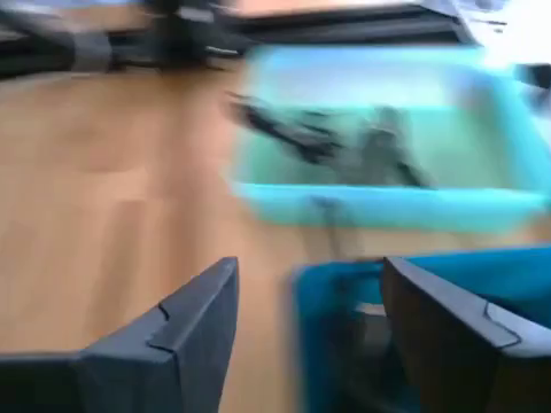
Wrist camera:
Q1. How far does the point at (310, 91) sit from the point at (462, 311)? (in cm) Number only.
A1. 37.3

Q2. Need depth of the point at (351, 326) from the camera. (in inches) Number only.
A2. 10.3

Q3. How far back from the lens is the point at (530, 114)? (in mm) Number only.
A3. 323

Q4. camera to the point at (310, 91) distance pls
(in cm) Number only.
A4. 41.2

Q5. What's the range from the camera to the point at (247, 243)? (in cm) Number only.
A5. 33.5

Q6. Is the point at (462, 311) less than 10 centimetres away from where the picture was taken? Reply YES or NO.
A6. YES

